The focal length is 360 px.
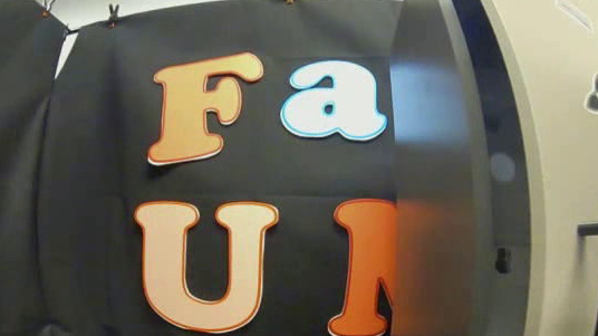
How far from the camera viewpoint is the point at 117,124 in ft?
2.662

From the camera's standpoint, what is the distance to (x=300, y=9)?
3.084 feet

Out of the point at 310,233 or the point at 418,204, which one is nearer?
the point at 418,204

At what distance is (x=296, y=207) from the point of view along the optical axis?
70.1 cm

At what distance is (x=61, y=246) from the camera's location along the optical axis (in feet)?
2.254

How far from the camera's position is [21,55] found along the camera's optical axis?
2.261 ft

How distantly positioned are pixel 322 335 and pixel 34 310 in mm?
665

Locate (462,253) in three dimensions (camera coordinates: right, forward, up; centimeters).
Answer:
(13.9, 26.9, -7.6)

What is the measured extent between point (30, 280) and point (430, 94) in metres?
0.887

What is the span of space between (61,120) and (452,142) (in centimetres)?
90.7

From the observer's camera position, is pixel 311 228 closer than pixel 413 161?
No

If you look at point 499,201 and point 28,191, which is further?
point 28,191

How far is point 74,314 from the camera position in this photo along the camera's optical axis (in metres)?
0.643

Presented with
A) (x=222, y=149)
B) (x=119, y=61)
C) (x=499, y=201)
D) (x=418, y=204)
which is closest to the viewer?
(x=418, y=204)

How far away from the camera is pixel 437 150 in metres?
0.364

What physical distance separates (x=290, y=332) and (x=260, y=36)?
81.8cm

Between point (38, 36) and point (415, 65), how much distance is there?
0.972 metres

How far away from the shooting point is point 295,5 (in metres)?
0.950

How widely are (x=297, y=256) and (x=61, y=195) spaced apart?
0.590 meters

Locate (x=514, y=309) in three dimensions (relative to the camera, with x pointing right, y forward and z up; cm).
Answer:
(35.9, 46.1, -24.2)

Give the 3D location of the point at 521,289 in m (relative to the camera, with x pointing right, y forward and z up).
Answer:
(0.371, 0.472, -0.206)

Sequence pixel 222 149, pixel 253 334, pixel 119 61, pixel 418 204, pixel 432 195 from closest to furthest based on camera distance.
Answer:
pixel 432 195 < pixel 418 204 < pixel 253 334 < pixel 222 149 < pixel 119 61

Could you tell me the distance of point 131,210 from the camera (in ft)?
2.424
